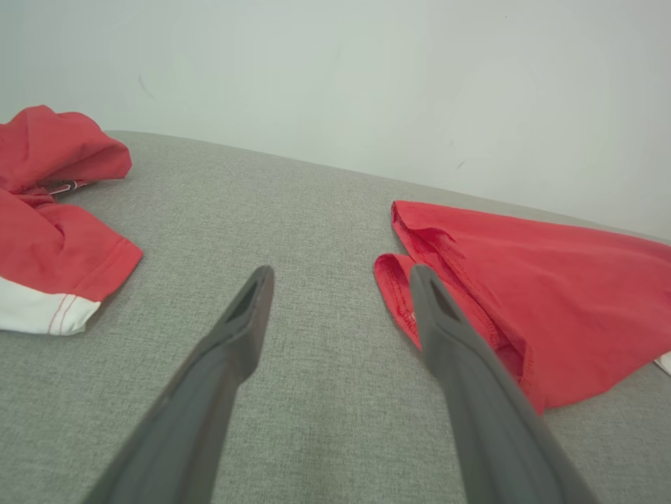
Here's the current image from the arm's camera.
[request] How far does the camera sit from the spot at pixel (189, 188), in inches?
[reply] 12.9 inches, roughly.
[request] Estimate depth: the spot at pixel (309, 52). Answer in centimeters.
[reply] Maybe 56.6 centimeters.
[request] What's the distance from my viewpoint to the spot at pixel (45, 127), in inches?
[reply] Around 10.6 inches.
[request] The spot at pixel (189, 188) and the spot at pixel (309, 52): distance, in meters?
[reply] Approximately 0.371 meters.
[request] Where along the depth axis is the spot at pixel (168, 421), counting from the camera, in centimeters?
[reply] Around 6.0 centimeters.
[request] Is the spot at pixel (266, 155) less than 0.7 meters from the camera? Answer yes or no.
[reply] Yes
